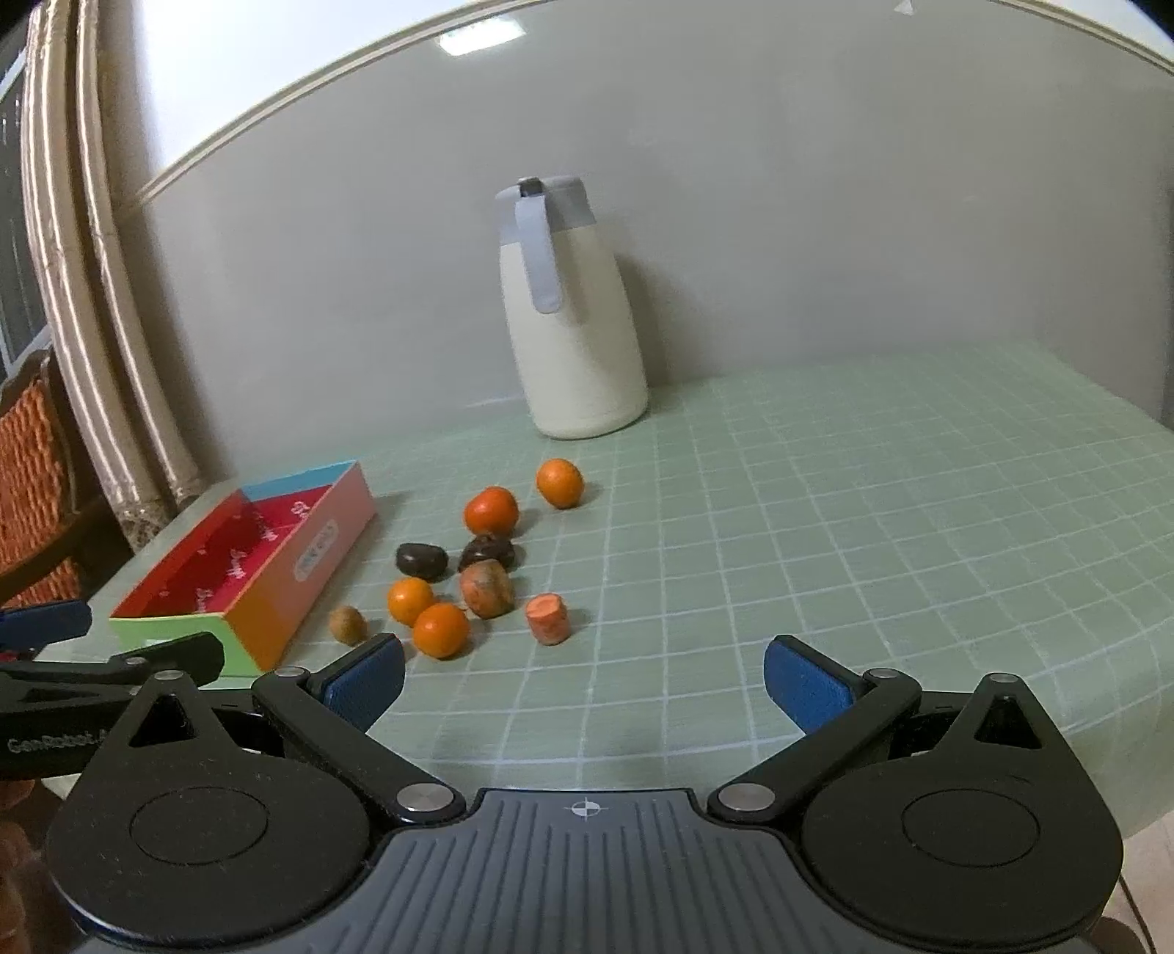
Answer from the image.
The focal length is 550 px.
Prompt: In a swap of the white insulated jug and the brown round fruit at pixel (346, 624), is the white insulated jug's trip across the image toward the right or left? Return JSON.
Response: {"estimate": "left"}

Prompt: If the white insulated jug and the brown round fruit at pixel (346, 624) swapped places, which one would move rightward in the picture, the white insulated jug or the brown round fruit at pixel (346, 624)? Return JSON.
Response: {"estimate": "the brown round fruit"}

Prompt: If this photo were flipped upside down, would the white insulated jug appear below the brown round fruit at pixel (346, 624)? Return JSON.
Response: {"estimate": "yes"}

